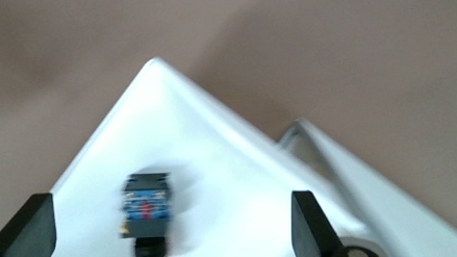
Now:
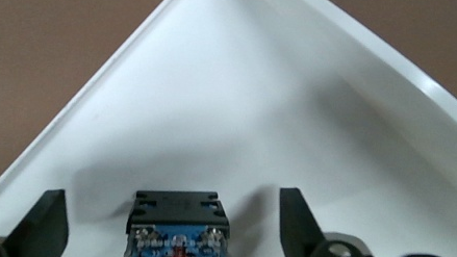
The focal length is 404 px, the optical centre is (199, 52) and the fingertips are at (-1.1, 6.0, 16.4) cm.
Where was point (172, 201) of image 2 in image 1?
[143, 179]
